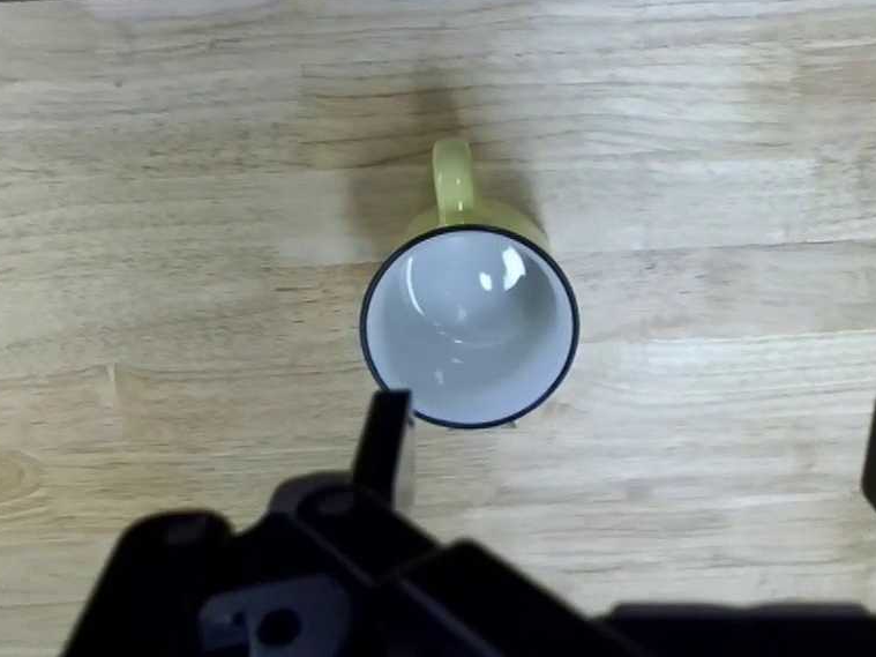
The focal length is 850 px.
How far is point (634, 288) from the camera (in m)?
0.453
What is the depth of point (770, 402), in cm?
47.7
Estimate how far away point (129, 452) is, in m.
0.487
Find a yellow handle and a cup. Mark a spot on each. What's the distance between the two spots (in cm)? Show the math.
Yellow handle: at (449, 152), depth ≈ 36.5 cm
Cup: at (469, 314), depth ≈ 45.1 cm
Gap in the image plane ≈ 6.9 cm
Depth gap = 45.1 − 36.5 = 8.6 cm
Distance = √(gap in the image plane² + depth gap²) = √(6.9² + 8.6²) = 11.0 cm
